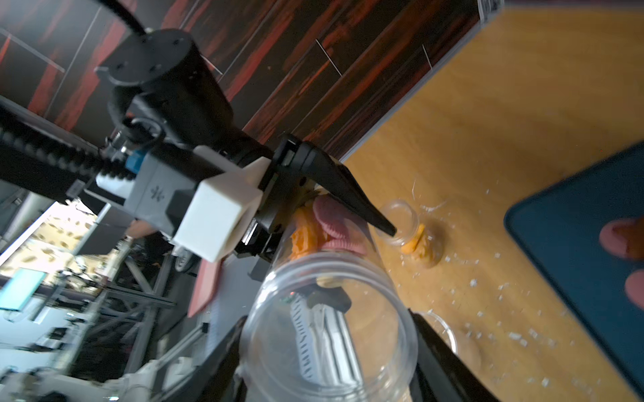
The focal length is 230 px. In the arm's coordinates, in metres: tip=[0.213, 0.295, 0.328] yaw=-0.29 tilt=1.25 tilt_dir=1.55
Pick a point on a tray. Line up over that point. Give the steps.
Tray: at (565, 237)
Where the gripper would land: (327, 327)
Gap right in the image ≈ 0.154 m
Gap up in the image ≈ 0.136 m
Image right, in the arm's axes = (cos(yaw), sin(yaw)) = (cos(-0.29), sin(-0.29)) = (0.958, -0.286)
Image up, in the arm's axes = (-sin(yaw), cos(yaw)) = (0.286, 0.958)
Move = gap right × image right + gap up × image up = 0.154 × (0.958, -0.286) + 0.136 × (0.286, 0.958) = (0.186, 0.086) m
Target = tip + move = (0.213, 0.295) + (0.186, 0.086) = (0.399, 0.381) m
Distance to move = √(0.186² + 0.086²) = 0.205 m
Lined up before moving (within 0.02 m)? 0.205 ≥ 0.02, so no
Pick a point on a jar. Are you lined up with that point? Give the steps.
Jar: at (330, 333)
Where the gripper would land: (327, 327)
Gap right in the image ≈ 0.007 m
Gap up in the image ≈ -0.004 m
Image right, in the arm's axes = (cos(yaw), sin(yaw)) = (cos(-0.29), sin(-0.29)) = (0.958, -0.286)
Image up, in the arm's axes = (-sin(yaw), cos(yaw)) = (0.286, 0.958)
Move = gap right × image right + gap up × image up = 0.007 × (0.958, -0.286) + (-0.004) × (0.286, 0.958) = (0.006, -0.006) m
Target = tip + move = (0.213, 0.295) + (0.006, -0.006) = (0.219, 0.289) m
Distance to move = √(0.006² + (-0.006)²) = 0.008 m
Lined up (within 0.02 m)? 0.008 < 0.02, so yes
